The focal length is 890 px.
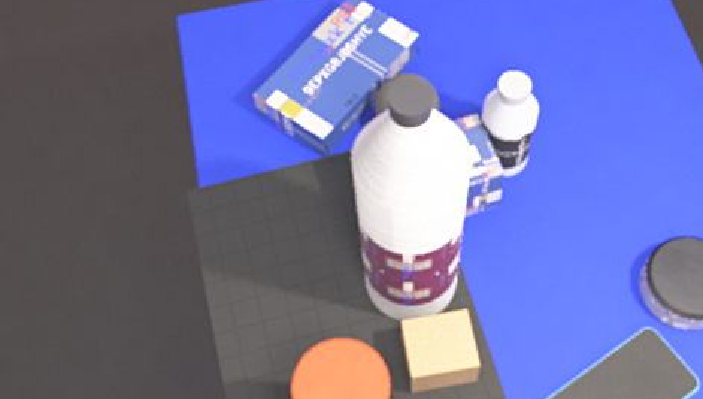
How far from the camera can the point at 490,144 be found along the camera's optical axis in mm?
850

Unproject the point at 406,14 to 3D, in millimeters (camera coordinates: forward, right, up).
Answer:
(1016, 64, 213)

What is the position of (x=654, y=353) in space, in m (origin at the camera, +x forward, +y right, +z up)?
(0.804, 0.279, -0.141)

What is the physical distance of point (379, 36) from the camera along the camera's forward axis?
95.3 centimetres

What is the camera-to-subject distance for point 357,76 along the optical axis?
0.930m

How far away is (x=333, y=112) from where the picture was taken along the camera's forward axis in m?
0.910

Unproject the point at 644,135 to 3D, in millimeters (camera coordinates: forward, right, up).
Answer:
(922, 309, 68)

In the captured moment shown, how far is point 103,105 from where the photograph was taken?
2.139 meters

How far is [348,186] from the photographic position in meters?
0.914

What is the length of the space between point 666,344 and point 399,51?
401mm

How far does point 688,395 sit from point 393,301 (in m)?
0.279

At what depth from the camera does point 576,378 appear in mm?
798

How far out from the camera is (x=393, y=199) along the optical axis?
24.98 inches

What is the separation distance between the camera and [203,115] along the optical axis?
96.6 centimetres
